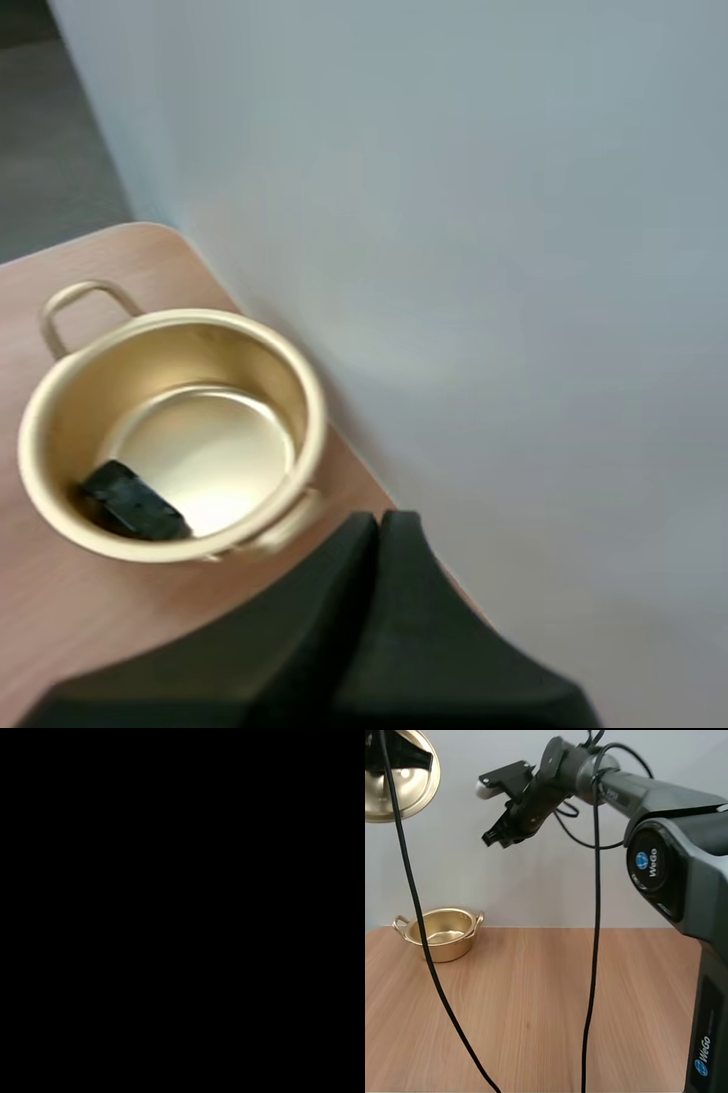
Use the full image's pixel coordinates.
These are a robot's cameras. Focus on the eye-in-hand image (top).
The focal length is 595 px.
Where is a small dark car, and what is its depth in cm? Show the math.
Position in the image: (134, 502)
Edge pixels: (94, 471), (171, 539)
Apparent span = √((171 − 94)² + (539 − 471)²) = 103 px
True span ≈ 5.8 cm
Depth = focal length × true span ÷ apparent span = 595 × 5.8 ÷ 103 = 33.5 cm
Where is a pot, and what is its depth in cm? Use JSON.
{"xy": [174, 437], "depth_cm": 41.3}
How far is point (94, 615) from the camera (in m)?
0.350
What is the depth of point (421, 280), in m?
0.244
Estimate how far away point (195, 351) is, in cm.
41.3
